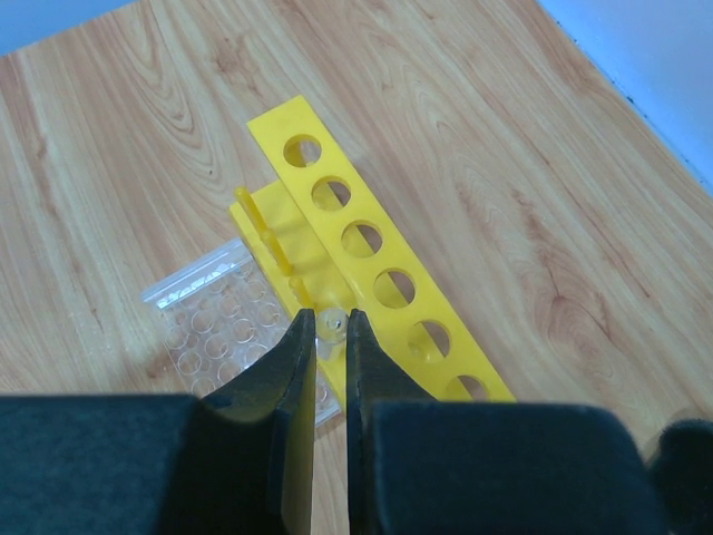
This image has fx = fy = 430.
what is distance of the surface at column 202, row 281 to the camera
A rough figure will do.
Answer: Roughly 308 mm.
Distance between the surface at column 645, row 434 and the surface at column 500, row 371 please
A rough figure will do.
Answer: Roughly 101 mm.
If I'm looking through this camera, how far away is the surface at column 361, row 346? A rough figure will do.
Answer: Roughly 108 mm.
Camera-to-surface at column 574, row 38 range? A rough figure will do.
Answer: Roughly 382 mm.
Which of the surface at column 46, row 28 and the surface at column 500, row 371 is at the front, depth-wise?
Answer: The surface at column 500, row 371.
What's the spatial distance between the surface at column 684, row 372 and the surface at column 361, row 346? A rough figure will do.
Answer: Roughly 300 mm.
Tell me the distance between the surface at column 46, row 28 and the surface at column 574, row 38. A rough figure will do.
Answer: Roughly 478 mm.
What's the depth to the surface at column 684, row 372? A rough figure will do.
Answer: Roughly 296 mm.
